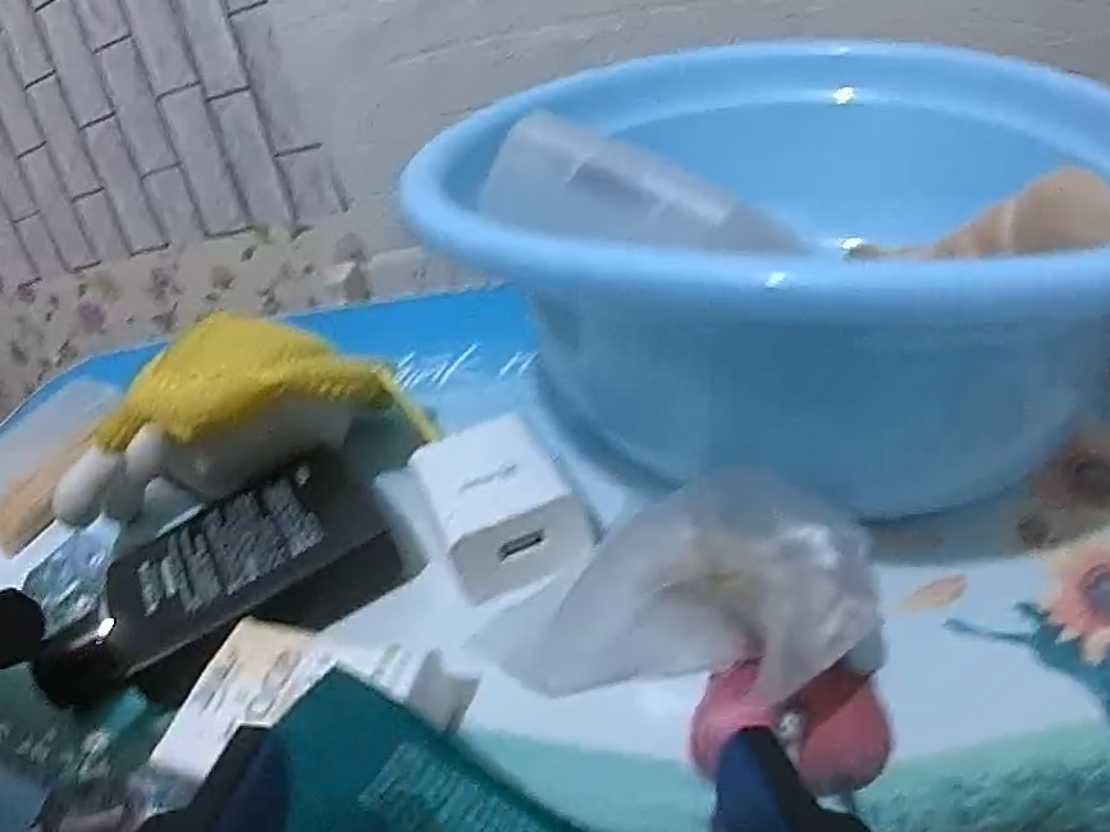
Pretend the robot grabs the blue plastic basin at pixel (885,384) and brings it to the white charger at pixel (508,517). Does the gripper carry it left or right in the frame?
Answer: Left.
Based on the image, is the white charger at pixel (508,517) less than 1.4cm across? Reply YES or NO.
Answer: NO.
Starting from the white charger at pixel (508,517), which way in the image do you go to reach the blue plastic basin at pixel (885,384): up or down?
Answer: Up.
